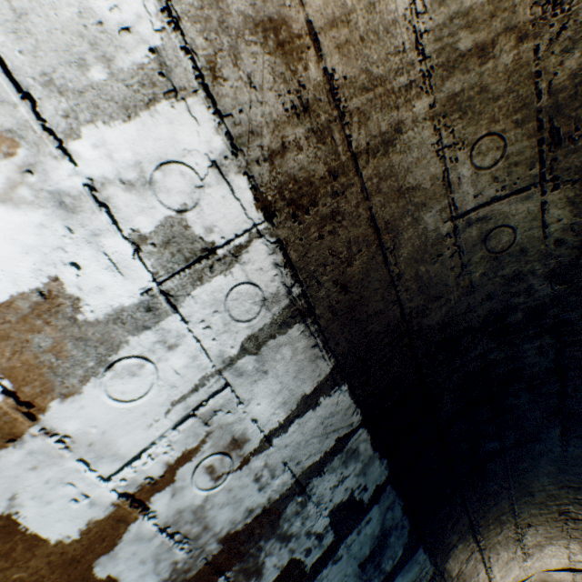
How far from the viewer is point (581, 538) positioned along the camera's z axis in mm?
2031

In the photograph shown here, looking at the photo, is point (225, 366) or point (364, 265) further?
point (364, 265)

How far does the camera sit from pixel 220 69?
0.67 m

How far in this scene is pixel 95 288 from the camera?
0.61 metres

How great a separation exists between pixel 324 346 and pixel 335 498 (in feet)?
2.05

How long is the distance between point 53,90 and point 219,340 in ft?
1.99

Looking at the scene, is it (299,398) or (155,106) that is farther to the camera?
(299,398)

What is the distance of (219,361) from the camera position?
2.57 feet

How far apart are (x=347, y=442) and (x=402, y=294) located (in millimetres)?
598

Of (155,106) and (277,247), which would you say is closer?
(155,106)

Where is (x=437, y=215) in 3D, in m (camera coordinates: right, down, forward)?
(0.53, -0.27, 1.06)

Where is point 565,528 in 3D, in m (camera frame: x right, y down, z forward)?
(1.90, 1.65, 2.02)

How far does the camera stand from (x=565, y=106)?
92 cm

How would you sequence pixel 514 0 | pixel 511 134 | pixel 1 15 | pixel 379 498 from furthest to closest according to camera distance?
1. pixel 379 498
2. pixel 511 134
3. pixel 514 0
4. pixel 1 15

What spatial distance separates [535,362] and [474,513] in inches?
41.9

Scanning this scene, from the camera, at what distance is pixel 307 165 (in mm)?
826

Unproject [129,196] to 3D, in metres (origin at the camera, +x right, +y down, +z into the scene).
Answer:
(-0.34, -0.20, 0.62)

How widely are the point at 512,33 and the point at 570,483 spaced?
2.39 metres

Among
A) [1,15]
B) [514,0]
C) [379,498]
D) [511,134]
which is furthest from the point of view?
[379,498]

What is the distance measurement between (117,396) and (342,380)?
69cm

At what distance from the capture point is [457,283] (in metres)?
1.18

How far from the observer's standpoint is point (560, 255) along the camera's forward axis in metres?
1.14

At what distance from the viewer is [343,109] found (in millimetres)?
842
